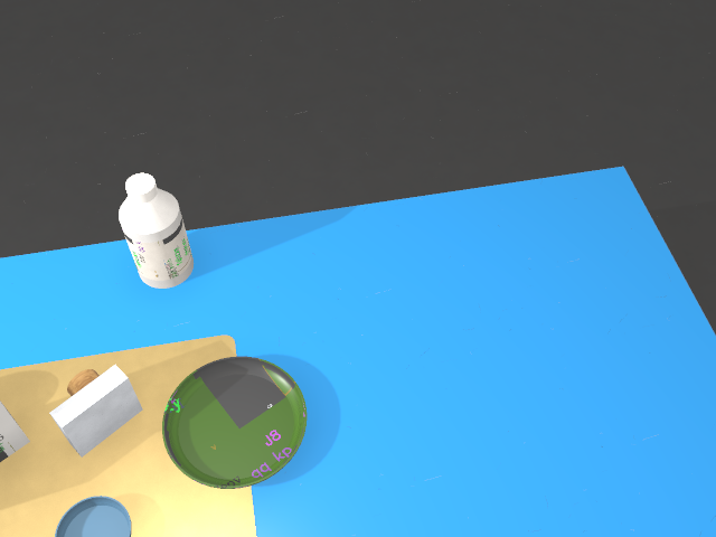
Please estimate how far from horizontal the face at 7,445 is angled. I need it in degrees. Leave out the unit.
90
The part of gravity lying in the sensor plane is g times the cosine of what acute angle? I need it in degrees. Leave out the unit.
53
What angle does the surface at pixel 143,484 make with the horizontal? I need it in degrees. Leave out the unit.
0
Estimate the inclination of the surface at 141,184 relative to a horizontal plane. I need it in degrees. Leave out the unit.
0
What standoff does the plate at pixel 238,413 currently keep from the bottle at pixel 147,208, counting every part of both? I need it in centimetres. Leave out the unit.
12
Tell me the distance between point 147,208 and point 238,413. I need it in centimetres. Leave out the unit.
23
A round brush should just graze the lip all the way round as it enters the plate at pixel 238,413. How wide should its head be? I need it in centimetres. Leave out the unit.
14
